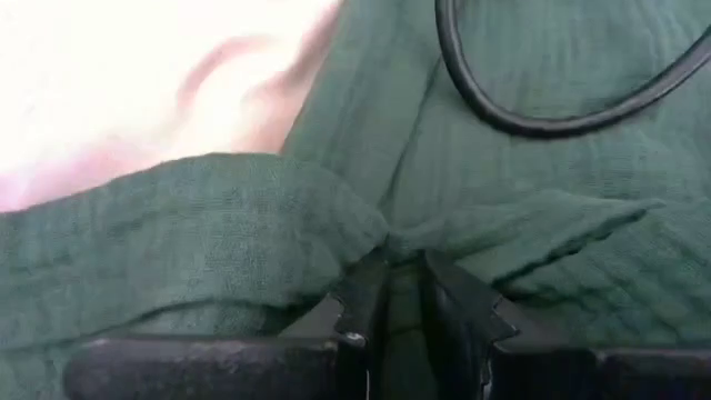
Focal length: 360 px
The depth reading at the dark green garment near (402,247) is 10.3cm.
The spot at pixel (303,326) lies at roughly 6.1cm from the camera.
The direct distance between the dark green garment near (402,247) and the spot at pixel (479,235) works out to 2.2cm.
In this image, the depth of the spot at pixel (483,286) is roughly 7.8cm.
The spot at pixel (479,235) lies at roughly 10.2cm from the camera.
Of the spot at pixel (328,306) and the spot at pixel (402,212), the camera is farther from the spot at pixel (402,212).
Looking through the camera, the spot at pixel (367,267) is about 8.9cm away.
